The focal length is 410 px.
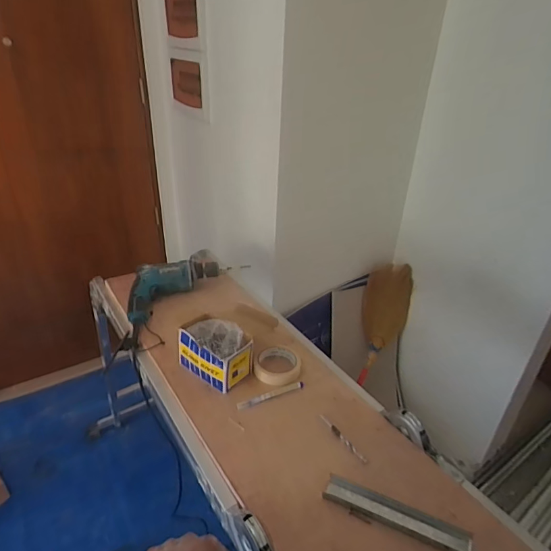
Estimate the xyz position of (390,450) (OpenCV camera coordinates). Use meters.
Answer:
(0.191, 0.289, 0.674)

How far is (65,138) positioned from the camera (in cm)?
161.1

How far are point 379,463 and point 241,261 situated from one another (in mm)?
1012

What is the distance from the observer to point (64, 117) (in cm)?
157.2

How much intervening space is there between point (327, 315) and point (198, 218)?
2.730ft

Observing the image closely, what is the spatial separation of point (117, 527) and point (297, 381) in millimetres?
1063

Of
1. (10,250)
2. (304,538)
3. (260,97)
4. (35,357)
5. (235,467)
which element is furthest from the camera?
(35,357)

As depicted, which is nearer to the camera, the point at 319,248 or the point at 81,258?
the point at 319,248

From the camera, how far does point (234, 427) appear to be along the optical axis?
71.6cm

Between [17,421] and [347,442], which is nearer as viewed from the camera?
[347,442]

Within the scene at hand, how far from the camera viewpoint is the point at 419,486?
0.630 metres

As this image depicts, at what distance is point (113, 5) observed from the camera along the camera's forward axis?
1515mm

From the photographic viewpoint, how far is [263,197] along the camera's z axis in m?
1.302

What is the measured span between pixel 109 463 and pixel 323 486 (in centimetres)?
141.7

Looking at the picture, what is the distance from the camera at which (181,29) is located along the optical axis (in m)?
1.392

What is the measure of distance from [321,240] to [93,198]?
1.007m

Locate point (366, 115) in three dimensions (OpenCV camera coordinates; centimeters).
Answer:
(30.1, -52.6, 134.1)

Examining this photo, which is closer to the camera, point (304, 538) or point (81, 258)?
point (304, 538)

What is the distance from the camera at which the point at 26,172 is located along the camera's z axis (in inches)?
63.82

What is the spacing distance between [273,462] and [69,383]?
1691 millimetres

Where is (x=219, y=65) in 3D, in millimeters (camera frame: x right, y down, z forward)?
(-181, -675, 1307)

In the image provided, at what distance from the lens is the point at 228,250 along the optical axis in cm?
160.5

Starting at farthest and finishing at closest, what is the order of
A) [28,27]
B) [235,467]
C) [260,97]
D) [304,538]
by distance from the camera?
[28,27], [260,97], [235,467], [304,538]
